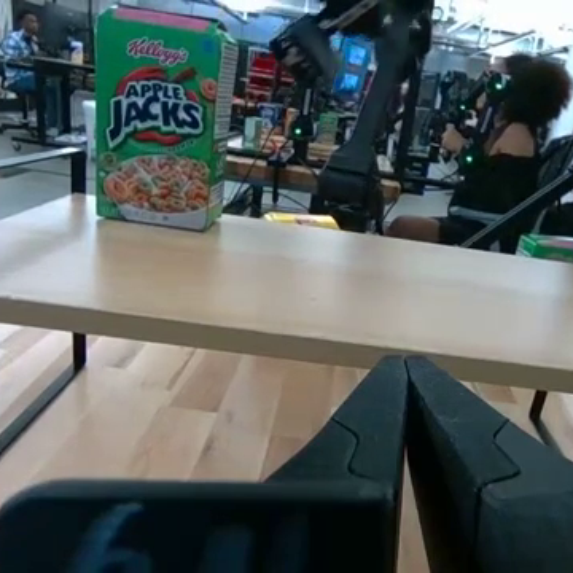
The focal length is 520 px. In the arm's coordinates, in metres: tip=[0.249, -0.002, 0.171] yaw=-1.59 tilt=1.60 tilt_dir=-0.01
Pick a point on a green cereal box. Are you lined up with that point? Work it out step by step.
Green cereal box: at (164, 53)
Spot straight below the gripper: (378, 543)
Error right in the picture ≈ -0.122 m
Error up in the picture ≈ 0.184 m
Picture right, in the arm's axes = (cos(yaw), sin(yaw)) = (cos(-1.59), sin(-1.59)) = (-0.019, -1.000)
Picture up, in the arm's axes = (-sin(yaw), cos(yaw)) = (1.000, -0.019)
Move = error right * picture right + error up * picture up = -0.122 * (-0.019, -1.000) + 0.184 * (1.000, -0.019) = (0.186, 0.119) m
Target = tip + move = (0.249, -0.002) + (0.186, 0.119) = (0.435, 0.117) m
Distance to move = sqrt(0.186^2 + 0.119^2) = 0.221 m
Lined up (within 0.02 m)? 0.221 >= 0.02, so no
